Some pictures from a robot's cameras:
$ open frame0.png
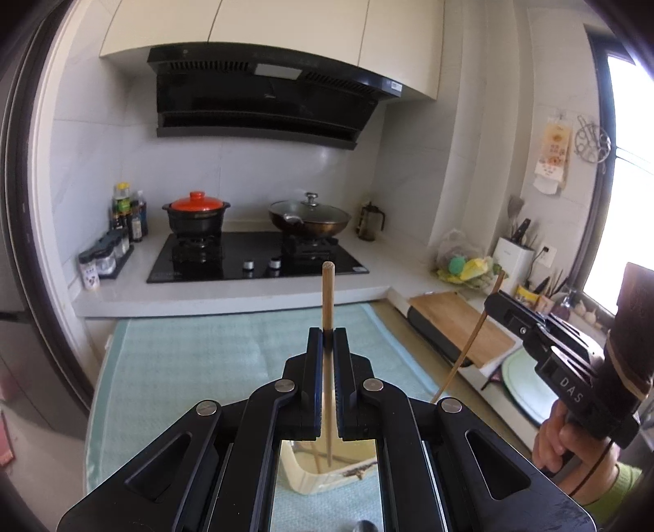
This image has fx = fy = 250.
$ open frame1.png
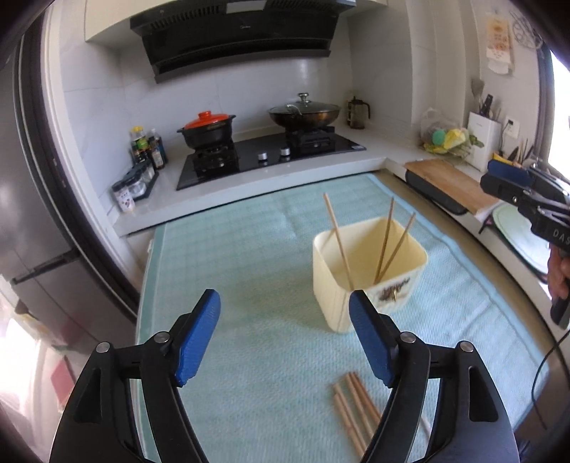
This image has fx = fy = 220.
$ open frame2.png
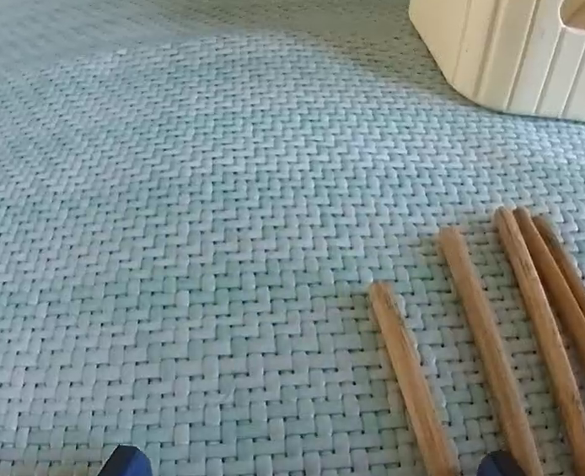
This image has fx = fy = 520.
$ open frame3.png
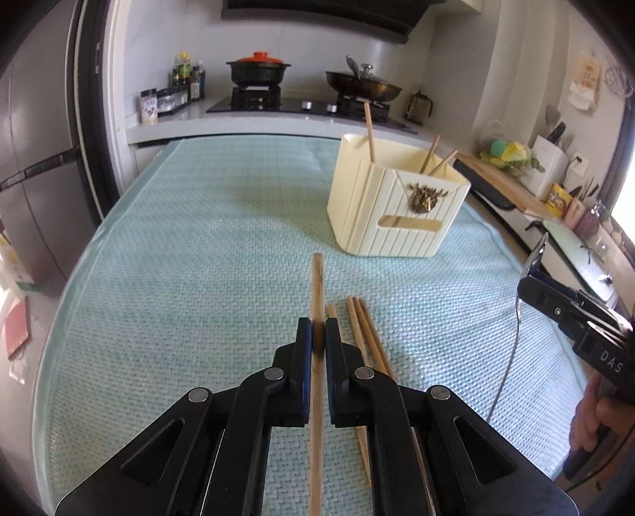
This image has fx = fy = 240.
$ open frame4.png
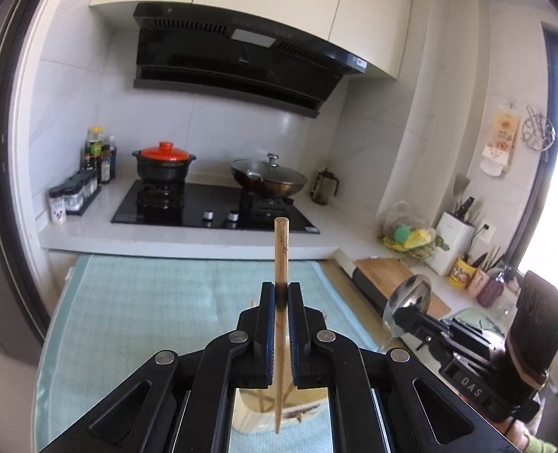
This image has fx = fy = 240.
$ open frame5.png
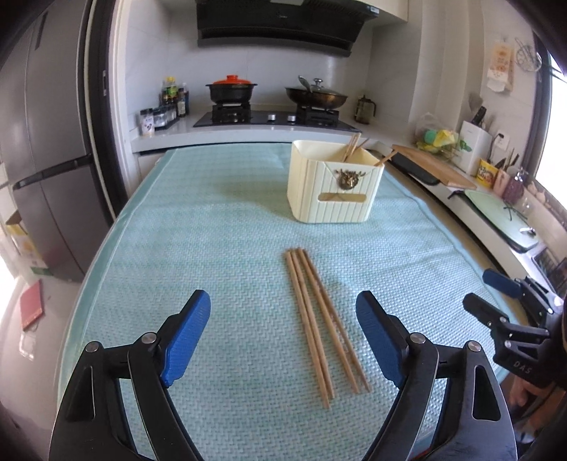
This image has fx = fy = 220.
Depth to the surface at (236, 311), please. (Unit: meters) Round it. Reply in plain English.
The distance between the lens and the surface at (236, 311) is 0.25 meters.
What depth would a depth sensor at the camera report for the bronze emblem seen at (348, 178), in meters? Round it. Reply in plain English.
The distance between the lens and the bronze emblem seen at (348, 178) is 0.34 meters.
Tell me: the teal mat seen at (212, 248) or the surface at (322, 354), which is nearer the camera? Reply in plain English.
Out of the teal mat seen at (212, 248) and the surface at (322, 354), closest to the camera is the surface at (322, 354).
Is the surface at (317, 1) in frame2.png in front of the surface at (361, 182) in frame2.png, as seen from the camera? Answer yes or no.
no
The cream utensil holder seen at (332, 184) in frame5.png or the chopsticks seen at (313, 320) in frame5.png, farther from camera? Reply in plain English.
Checking the cream utensil holder seen at (332, 184) in frame5.png against the chopsticks seen at (313, 320) in frame5.png, the farther from the camera turns out to be the cream utensil holder.
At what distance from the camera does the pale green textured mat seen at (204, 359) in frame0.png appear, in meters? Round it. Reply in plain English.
Measured from the camera, the pale green textured mat seen at (204, 359) in frame0.png is 0.49 meters away.
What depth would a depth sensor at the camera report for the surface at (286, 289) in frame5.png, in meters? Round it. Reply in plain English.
The surface at (286, 289) in frame5.png has a depth from the camera of 0.28 meters.
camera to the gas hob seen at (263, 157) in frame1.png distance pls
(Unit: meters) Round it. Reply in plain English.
The z-distance from the camera to the gas hob seen at (263, 157) in frame1.png is 0.75 meters.
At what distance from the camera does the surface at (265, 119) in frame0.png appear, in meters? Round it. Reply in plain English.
The surface at (265, 119) in frame0.png appears at a camera distance of 0.85 meters.
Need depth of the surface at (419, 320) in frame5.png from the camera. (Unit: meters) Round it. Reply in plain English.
In camera coordinates, the surface at (419, 320) in frame5.png has a depth of 0.25 meters.
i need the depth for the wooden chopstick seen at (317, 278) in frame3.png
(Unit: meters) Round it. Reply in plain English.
From where the picture was taken, the wooden chopstick seen at (317, 278) in frame3.png is about 0.15 meters away.
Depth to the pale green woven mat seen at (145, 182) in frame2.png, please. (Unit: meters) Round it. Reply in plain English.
The camera sees the pale green woven mat seen at (145, 182) in frame2.png at a depth of 0.18 meters.
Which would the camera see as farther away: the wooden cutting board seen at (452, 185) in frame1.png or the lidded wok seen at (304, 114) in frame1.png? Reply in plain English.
Of the wooden cutting board seen at (452, 185) in frame1.png and the lidded wok seen at (304, 114) in frame1.png, the more remote from the camera is the lidded wok.
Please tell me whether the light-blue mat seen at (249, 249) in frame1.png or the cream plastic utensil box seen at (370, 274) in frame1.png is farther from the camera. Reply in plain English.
Out of the light-blue mat seen at (249, 249) in frame1.png and the cream plastic utensil box seen at (370, 274) in frame1.png, the one further from the camera is the light-blue mat.
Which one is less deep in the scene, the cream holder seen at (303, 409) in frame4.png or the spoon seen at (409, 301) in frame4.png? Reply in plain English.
Out of the cream holder seen at (303, 409) in frame4.png and the spoon seen at (409, 301) in frame4.png, closest to the camera is the spoon.
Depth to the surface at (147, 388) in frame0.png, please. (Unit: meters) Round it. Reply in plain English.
The depth of the surface at (147, 388) in frame0.png is 0.38 meters.
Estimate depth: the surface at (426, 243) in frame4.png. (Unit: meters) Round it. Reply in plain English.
The camera sees the surface at (426, 243) in frame4.png at a depth of 0.81 meters.
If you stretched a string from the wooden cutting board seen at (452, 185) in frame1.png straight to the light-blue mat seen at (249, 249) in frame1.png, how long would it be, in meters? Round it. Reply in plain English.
From the wooden cutting board seen at (452, 185) in frame1.png to the light-blue mat seen at (249, 249) in frame1.png it is 0.62 meters.
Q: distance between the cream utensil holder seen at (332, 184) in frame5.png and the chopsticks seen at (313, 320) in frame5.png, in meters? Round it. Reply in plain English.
In the real scene, the cream utensil holder seen at (332, 184) in frame5.png and the chopsticks seen at (313, 320) in frame5.png are separated by 0.22 meters, point to point.
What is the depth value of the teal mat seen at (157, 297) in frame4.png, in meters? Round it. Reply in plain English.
The range from the camera to the teal mat seen at (157, 297) in frame4.png is 0.49 meters.
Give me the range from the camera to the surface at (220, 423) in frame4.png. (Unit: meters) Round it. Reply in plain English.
Relative to the camera, the surface at (220, 423) in frame4.png sits at a depth of 0.04 meters.
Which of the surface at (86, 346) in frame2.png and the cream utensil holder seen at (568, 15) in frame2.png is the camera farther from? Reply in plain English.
Comparing the cream utensil holder seen at (568, 15) in frame2.png and the surface at (86, 346) in frame2.png, the more distant object is the cream utensil holder seen at (568, 15) in frame2.png.
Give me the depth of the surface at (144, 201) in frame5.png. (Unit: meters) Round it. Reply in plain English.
The camera depth at the surface at (144, 201) in frame5.png is 0.42 meters.
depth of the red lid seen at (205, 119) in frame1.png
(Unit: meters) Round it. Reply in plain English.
Along the camera's viewing axis, the red lid seen at (205, 119) in frame1.png is 0.72 meters out.
